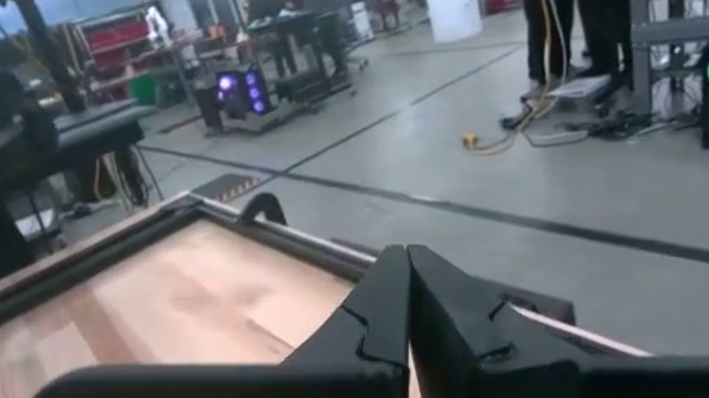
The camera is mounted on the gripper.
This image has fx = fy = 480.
* **viewer distance to the surface at <262, 5> (metres):** 4.7
* **the surface at <660, 251>/the surface at <269, 42> farther from lens:** surface at <269, 42>
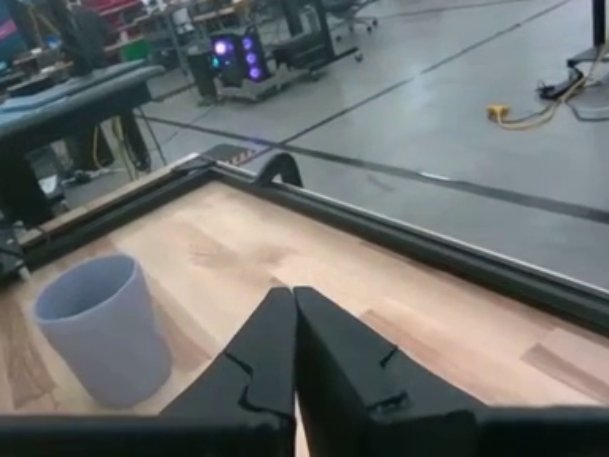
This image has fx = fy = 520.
* **viewer distance to the surface at <379, 167> (metres):** 2.9
* **the surface at <460, 221>/the surface at <503, 349> farther from lens:** surface at <460, 221>
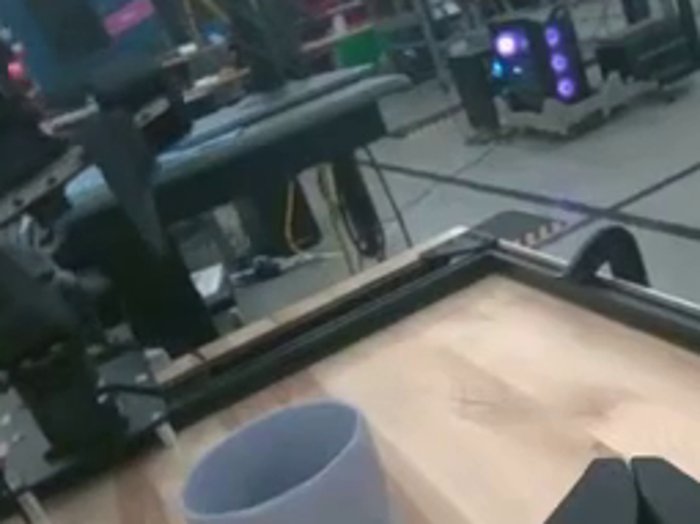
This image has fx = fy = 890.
* **viewer distance to the surface at <698, 144> (metres):** 3.8
* **the surface at <597, 165>/the surface at <281, 390> farther from lens:** surface at <597, 165>
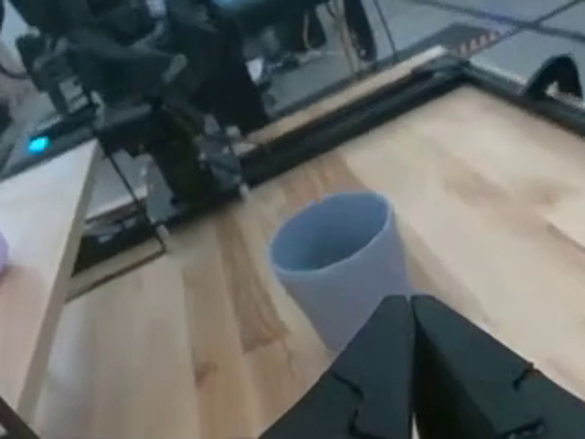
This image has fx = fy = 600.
* **viewer distance to the surface at <292, 93> (metres):** 3.4
* **the surface at <74, 209>/the surface at <89, 213> farther from lens:** surface at <89, 213>
